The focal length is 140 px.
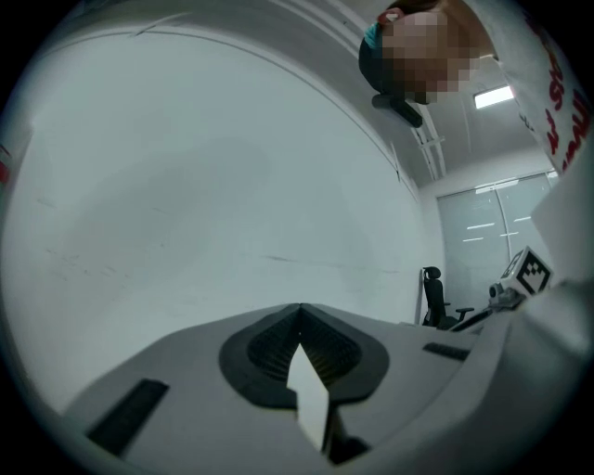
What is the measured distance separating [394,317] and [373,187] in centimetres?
93.5

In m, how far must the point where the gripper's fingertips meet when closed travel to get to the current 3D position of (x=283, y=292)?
0.30

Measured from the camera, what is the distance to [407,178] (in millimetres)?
1507

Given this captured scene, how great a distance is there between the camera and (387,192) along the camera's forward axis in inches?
36.16

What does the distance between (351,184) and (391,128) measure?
200.7cm

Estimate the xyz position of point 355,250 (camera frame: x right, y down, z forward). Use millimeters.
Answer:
(261, 60, 594)

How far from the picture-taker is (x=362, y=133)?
0.85 metres

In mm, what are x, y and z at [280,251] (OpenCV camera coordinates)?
(-47, 41, 393)

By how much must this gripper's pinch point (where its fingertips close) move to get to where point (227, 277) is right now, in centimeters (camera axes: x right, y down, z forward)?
(-17.3, 4.3, 19.7)

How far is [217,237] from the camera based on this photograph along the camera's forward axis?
0.30 metres

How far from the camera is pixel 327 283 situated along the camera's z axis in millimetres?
478

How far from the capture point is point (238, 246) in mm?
330

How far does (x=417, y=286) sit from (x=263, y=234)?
5.779 ft

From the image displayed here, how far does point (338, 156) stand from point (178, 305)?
80.6 cm

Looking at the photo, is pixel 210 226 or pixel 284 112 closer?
pixel 210 226

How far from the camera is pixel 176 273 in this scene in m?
0.24

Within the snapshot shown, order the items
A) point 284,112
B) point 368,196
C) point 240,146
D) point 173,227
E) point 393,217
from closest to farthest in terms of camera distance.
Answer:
point 173,227, point 240,146, point 284,112, point 368,196, point 393,217

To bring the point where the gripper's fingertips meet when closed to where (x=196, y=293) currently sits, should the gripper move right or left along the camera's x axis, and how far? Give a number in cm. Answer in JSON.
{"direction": "left", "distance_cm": 23.4}

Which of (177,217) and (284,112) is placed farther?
(284,112)

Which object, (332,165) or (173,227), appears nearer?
(173,227)

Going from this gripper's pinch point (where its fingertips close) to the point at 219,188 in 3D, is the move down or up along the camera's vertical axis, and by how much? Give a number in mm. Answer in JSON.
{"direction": "up", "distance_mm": 176}

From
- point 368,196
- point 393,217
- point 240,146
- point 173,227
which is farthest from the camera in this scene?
point 393,217

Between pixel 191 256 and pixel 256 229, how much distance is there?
0.558ft

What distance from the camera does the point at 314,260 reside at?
455 mm

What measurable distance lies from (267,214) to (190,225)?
0.20 meters

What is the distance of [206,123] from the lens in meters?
0.30

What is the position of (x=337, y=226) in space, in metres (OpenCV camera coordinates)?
(0.158, -0.042, 0.538)
